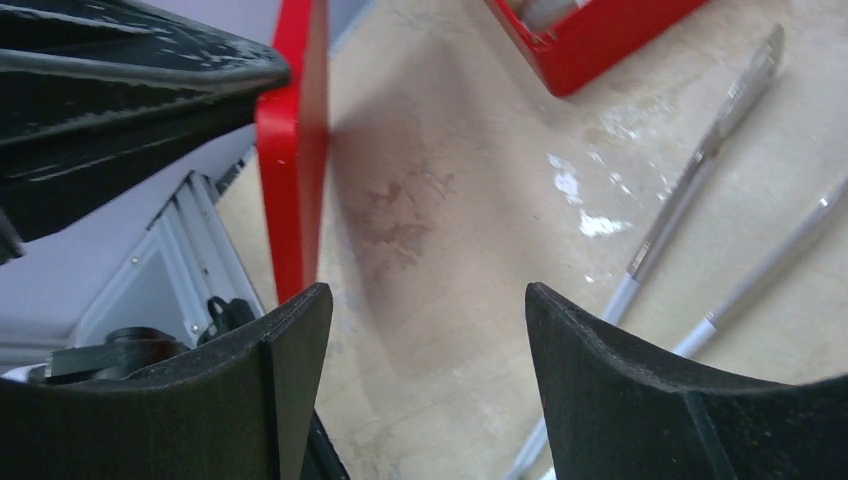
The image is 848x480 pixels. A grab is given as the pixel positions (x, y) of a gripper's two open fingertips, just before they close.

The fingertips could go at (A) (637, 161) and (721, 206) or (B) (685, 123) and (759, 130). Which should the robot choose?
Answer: B

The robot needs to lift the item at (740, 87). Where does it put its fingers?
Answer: [[701, 106], [756, 125]]

